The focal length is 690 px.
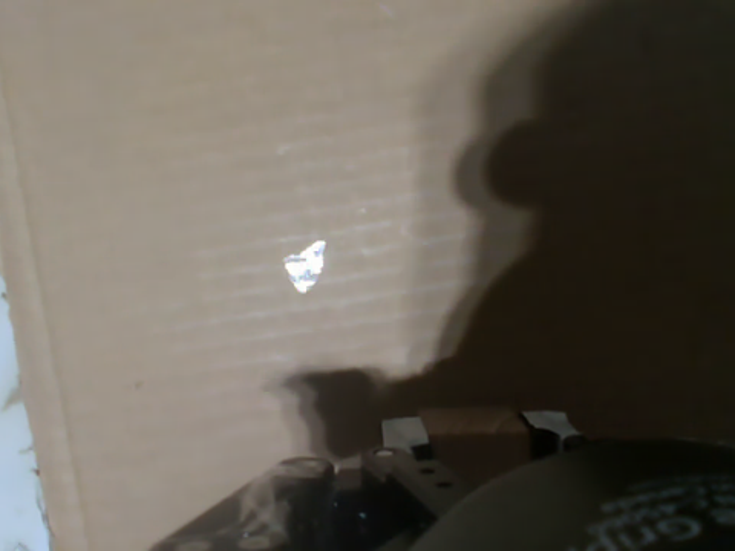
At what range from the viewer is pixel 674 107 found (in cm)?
22.9

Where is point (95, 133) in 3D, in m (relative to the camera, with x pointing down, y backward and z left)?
(-0.048, -0.234, 0.092)

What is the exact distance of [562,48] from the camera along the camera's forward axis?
22.8cm

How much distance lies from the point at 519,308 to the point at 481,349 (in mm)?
19

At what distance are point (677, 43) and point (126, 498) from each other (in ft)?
0.785

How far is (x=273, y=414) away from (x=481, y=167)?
10.9cm

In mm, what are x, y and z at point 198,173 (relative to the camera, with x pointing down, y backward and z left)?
(-34, -233, 57)

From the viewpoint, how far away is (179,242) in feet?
0.769

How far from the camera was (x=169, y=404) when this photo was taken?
0.238 meters

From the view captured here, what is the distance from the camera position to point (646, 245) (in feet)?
0.760

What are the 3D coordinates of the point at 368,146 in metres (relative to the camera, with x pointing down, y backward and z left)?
(-0.043, -0.231, 0.000)

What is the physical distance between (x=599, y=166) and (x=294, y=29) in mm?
110

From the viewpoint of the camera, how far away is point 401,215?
0.762ft

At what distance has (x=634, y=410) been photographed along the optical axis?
0.771 feet

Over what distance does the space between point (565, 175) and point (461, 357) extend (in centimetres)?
7.0

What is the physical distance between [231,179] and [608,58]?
13.0 cm

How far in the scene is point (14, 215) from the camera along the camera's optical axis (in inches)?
9.31

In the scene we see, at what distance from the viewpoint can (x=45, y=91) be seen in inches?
9.21
